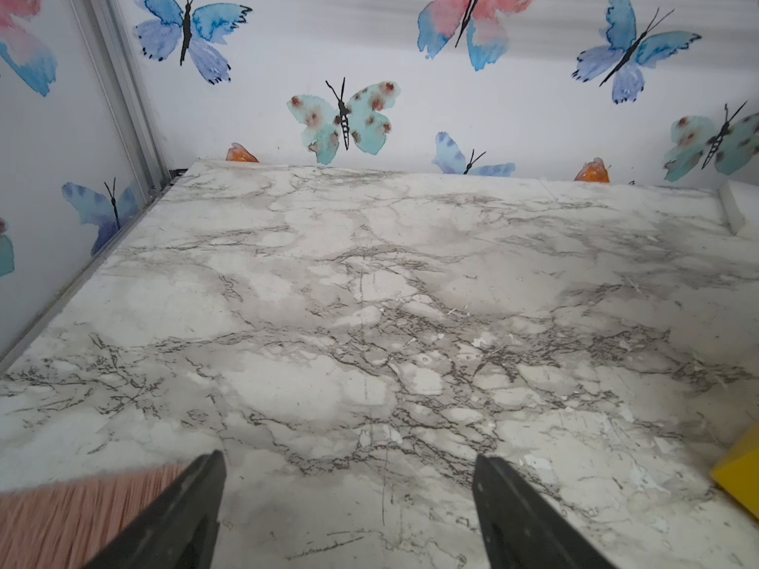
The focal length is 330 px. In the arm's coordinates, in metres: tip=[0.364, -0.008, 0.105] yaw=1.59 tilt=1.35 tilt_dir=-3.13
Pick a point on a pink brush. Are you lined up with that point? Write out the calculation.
Pink brush: at (53, 516)
Where the gripper would land if lowered vertically: (337, 562)
Gap right in the picture ≈ -0.143 m
Gap up in the picture ≈ 0.016 m
Picture right, in the arm's axes = (cos(yaw), sin(yaw)) = (cos(1.59), sin(1.59)) = (-0.019, 1.000)
Picture up, in the arm's axes = (-sin(yaw), cos(yaw)) = (-1.000, -0.019)
Move = gap right · picture right + gap up · picture up = -0.143 · (-0.019, 1.000) + 0.016 · (-1.000, -0.019) = (-0.013, -0.143) m
Target = tip + move = (0.364, -0.008) + (-0.013, -0.143) = (0.351, -0.151) m
Length of the move = √((-0.013)² + (-0.143)²) = 0.144 m
Lined up (within 0.02 m)? 0.144 ≥ 0.02, so no
